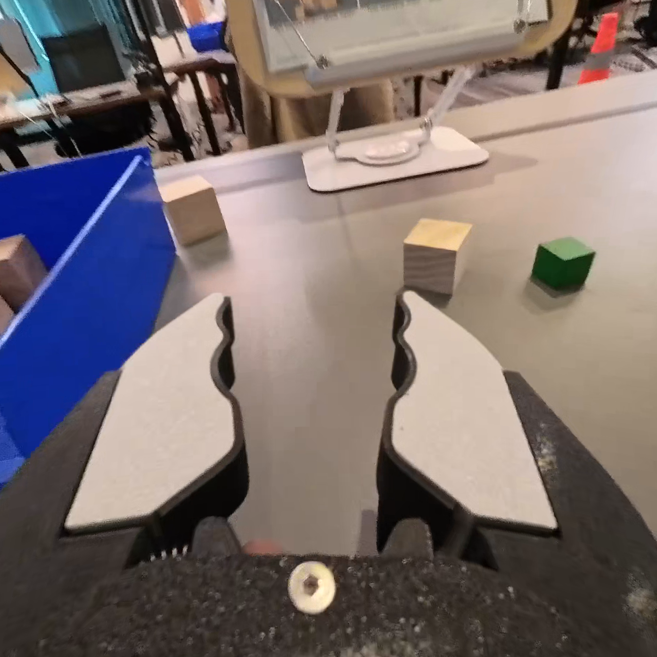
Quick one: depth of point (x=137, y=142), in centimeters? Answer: 261.2
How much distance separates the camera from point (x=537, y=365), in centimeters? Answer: 22.7
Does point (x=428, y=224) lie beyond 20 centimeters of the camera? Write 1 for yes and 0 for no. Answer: 1
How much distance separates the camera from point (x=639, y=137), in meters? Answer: 0.454
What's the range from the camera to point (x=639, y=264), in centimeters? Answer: 28.3
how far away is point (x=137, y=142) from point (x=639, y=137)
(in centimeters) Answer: 296.0
